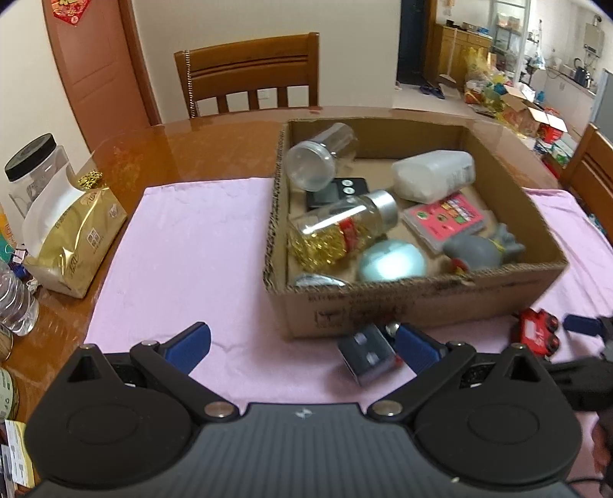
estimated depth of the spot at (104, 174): 41.4cm
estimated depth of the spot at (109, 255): 29.0cm
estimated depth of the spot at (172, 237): 30.0cm
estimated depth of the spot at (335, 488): 3.7cm
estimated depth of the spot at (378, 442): 4.8cm
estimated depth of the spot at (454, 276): 16.3cm
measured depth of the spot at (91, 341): 21.9cm
